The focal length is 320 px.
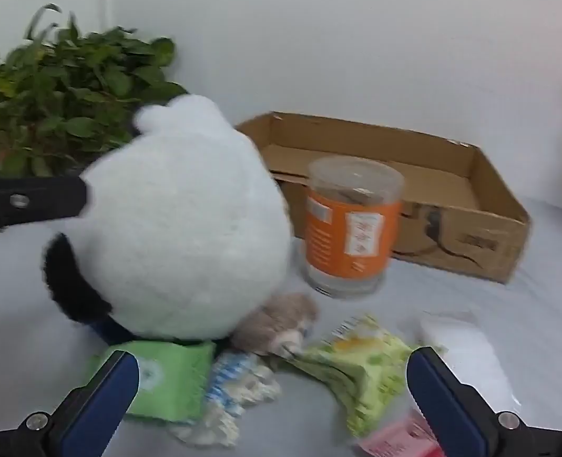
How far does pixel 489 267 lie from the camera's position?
1.019ft

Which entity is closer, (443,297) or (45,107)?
(443,297)

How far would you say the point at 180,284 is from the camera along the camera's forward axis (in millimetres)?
158

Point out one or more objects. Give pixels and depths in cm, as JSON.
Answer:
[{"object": "orange label", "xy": [349, 227], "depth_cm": 25.7}, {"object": "white pack", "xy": [470, 355], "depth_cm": 21.2}, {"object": "yellow-green packet", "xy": [365, 365], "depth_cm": 18.9}, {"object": "small brown furry toy", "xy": [276, 323], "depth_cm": 21.0}, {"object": "open cardboard box", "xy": [470, 217], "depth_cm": 29.7}, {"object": "leafy green plant", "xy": [55, 101], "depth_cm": 45.0}]

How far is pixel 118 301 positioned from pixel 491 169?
0.554m

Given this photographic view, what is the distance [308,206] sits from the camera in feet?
0.943

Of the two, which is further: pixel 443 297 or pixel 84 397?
pixel 443 297

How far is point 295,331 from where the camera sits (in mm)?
205

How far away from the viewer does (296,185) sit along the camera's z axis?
350 millimetres

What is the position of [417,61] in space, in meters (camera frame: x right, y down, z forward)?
(0.258, -0.321, 0.518)

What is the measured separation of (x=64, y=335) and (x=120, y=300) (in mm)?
149

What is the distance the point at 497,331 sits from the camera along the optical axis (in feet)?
0.825

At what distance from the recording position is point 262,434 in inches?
7.02

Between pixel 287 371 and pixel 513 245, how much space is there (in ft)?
0.905

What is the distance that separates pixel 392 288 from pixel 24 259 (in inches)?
17.86

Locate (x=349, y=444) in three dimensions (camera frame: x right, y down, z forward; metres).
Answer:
(0.045, 0.138, 0.171)

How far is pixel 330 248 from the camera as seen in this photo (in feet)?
0.908

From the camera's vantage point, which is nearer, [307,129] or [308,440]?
[308,440]
